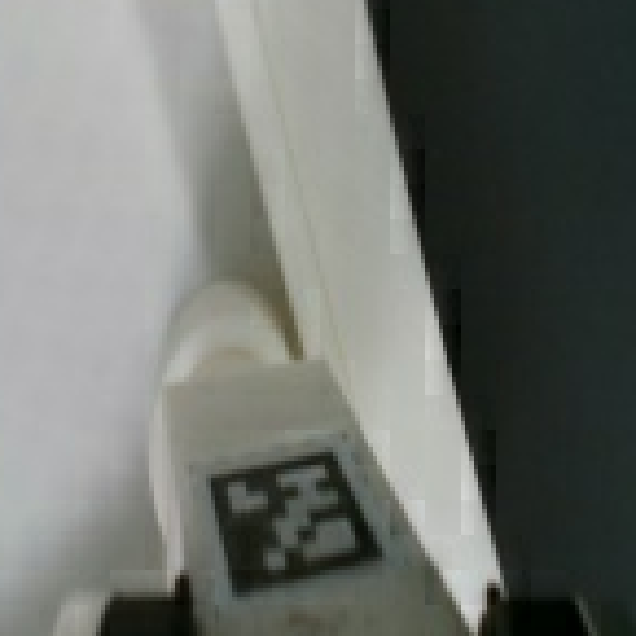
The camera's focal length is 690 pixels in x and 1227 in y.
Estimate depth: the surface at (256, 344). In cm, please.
15.2
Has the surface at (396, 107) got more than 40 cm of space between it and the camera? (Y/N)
N.
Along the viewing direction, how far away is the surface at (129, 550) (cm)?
16.5
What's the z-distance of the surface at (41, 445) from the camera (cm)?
15.9
